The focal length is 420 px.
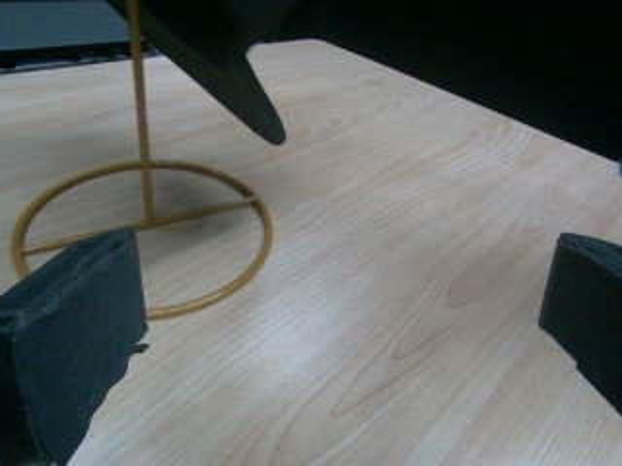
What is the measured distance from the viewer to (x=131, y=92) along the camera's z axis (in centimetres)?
44.5

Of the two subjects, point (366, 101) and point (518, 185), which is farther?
point (366, 101)

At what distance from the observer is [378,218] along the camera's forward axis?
32.8cm

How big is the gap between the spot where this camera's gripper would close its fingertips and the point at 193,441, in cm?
11.7

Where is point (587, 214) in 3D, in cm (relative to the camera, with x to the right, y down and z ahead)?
(25.0, -1.7, 38.4)

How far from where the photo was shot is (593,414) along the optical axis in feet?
0.71

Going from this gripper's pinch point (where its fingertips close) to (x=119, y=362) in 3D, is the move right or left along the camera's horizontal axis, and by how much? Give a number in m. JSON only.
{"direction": "left", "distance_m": 0.044}

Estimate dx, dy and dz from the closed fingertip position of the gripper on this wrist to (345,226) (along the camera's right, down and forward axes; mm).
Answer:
(17, -13, 200)

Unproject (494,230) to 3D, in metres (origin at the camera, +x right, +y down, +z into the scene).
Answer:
(0.147, -0.002, 0.340)

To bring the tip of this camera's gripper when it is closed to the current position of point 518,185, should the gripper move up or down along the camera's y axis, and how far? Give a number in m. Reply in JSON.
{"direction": "up", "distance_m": 0.053}

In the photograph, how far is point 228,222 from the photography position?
11.64 inches

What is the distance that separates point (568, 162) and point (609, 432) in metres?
0.34

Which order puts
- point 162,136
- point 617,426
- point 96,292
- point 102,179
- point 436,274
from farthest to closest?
point 162,136 > point 102,179 > point 436,274 > point 617,426 > point 96,292

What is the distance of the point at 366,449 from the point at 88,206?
0.766 feet

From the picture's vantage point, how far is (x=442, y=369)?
225mm

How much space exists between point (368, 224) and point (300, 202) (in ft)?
0.18

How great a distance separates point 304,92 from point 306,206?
0.801 feet

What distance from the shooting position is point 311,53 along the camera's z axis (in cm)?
65.7

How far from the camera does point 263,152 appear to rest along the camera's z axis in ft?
1.25

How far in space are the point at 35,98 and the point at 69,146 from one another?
10.7 centimetres

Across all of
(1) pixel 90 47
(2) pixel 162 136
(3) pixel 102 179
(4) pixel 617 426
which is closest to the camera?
(4) pixel 617 426

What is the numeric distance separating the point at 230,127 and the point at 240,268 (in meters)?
0.20

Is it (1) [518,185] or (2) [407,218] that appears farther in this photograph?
(1) [518,185]

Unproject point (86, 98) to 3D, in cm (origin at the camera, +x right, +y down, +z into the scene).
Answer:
(-22.6, -13.6, 41.8)

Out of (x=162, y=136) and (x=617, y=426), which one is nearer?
(x=617, y=426)

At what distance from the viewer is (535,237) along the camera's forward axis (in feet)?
1.12

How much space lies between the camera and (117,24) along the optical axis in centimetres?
162.1
